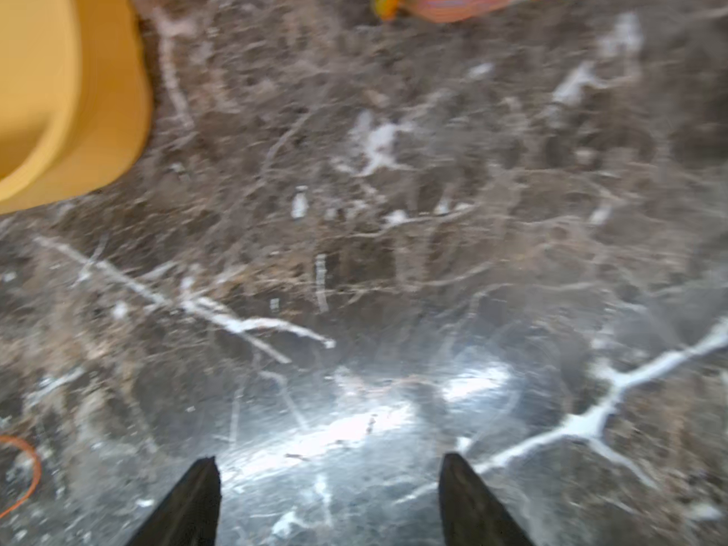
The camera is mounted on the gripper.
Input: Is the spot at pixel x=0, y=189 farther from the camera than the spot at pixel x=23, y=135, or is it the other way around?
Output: the spot at pixel x=23, y=135
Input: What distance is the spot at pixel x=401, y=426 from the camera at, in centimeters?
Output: 20 centimeters
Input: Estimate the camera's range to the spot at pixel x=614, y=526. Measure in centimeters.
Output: 20 centimeters
